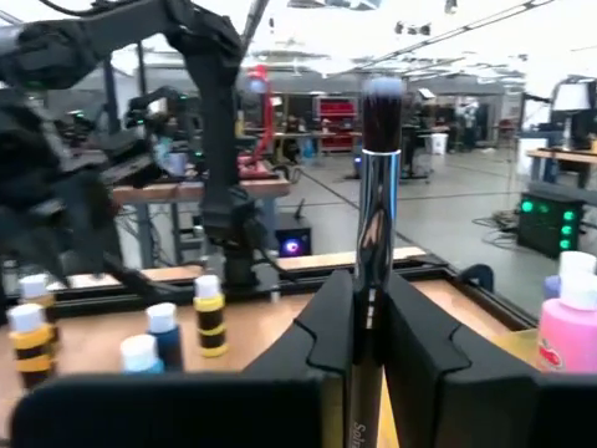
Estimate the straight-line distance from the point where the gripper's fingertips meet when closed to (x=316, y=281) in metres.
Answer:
0.60

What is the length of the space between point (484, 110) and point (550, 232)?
2993mm

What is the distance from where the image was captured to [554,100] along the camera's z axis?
328.8cm

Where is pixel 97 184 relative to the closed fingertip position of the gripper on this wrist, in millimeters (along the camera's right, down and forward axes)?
(-178, -49, 225)

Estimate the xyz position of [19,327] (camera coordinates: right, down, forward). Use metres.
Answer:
(-0.287, 0.107, 0.440)

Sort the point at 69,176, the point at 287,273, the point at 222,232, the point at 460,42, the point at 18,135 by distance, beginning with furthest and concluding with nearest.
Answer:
the point at 460,42
the point at 287,273
the point at 222,232
the point at 69,176
the point at 18,135

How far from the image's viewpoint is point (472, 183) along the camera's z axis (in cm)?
549.5

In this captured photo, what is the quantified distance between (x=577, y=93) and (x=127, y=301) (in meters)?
3.75

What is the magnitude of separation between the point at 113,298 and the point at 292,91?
16.897 ft

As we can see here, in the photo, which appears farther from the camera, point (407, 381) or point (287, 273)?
point (287, 273)

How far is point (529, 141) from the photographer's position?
12.436 ft

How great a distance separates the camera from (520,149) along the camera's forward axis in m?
3.83

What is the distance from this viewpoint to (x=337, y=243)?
11.777 feet

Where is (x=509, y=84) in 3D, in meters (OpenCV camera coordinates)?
(2.889, -1.916, 5.274)

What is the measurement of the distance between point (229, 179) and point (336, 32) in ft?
17.54

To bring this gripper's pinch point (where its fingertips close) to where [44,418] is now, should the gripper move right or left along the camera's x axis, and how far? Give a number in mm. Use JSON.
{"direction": "left", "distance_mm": 41}

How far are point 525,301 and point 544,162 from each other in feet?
5.49

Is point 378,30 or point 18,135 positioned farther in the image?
point 378,30

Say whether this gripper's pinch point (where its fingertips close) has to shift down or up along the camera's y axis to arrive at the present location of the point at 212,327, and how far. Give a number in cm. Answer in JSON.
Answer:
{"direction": "down", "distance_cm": 11.0}

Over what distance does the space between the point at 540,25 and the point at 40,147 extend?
5.37 metres

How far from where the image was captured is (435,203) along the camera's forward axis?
4937 mm

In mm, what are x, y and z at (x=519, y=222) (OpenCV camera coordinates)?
(1977, -16, 3456)

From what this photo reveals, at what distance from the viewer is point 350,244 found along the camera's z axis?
355.9 cm

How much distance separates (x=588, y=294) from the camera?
0.956 feet

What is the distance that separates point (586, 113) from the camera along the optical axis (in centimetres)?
307.1

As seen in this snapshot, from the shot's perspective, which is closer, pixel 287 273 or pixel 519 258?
pixel 287 273

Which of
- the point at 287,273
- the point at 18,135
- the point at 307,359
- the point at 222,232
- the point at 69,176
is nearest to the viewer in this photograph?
the point at 307,359
